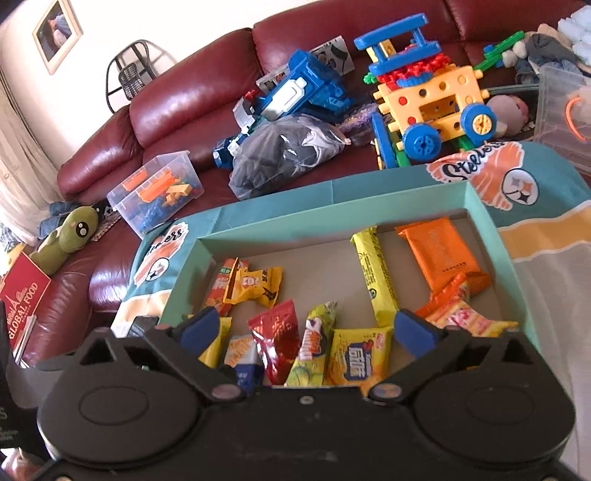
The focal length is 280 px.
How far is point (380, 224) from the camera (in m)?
0.329
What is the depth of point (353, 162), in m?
0.572
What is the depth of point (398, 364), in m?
0.222
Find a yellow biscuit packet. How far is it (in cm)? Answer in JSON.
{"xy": [378, 283], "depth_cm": 26.5}
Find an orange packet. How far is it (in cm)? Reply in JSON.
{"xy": [442, 254], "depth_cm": 25.9}
